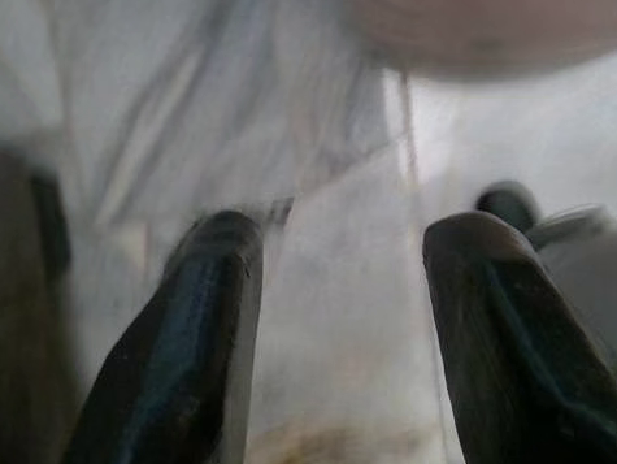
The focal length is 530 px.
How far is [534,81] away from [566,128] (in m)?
0.064

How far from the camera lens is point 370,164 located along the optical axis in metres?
0.625

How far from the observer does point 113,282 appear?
27.45 inches

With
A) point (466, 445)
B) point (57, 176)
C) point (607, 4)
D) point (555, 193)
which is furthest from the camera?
point (57, 176)

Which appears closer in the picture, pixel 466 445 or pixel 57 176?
pixel 466 445

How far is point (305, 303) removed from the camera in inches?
25.96

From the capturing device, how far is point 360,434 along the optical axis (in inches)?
26.54

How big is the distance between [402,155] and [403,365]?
255mm

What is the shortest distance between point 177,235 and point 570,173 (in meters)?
0.477

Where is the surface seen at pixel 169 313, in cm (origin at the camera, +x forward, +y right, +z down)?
(6.6, -1.7, 1.0)

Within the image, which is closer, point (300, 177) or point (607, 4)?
point (607, 4)

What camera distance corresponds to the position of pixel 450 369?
92mm

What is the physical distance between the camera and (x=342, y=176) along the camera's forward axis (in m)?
0.632

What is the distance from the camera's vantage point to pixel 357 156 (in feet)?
2.053

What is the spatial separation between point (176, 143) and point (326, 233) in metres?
0.221

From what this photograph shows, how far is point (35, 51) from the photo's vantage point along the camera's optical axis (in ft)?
2.222

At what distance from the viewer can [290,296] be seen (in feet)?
2.169

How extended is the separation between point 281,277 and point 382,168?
0.601 feet

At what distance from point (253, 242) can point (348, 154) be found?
21.72 inches

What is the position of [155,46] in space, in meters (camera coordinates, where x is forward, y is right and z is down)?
(0.648, -0.193, -0.234)

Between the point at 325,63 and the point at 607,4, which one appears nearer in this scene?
the point at 607,4

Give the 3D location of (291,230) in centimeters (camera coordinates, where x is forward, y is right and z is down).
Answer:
(65.0, -2.1, -0.3)

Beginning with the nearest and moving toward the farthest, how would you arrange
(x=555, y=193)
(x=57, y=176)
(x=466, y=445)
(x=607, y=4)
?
(x=466, y=445) → (x=607, y=4) → (x=555, y=193) → (x=57, y=176)
